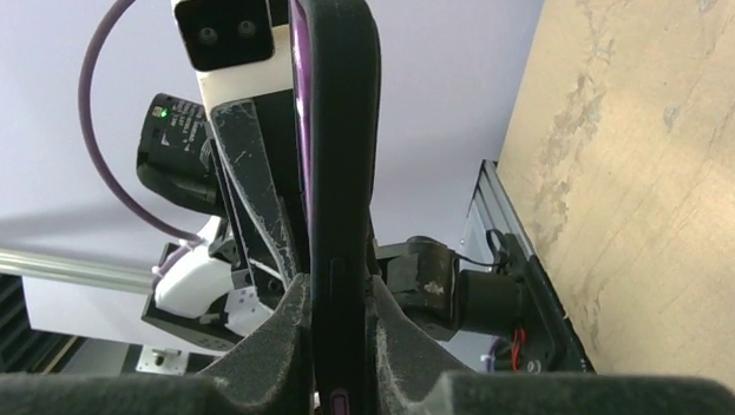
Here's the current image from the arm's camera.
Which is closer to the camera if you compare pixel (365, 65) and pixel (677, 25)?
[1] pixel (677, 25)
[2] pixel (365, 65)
[2] pixel (365, 65)
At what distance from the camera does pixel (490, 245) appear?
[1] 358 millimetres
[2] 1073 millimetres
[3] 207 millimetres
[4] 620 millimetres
[4] 620 millimetres
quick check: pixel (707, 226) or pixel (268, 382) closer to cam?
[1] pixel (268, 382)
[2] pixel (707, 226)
[1] pixel (268, 382)
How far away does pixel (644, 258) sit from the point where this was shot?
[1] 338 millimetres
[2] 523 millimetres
[1] 338 millimetres
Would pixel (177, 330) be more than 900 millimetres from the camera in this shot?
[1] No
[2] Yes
[1] No
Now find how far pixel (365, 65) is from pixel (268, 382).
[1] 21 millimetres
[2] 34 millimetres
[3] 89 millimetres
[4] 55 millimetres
[4] 55 millimetres
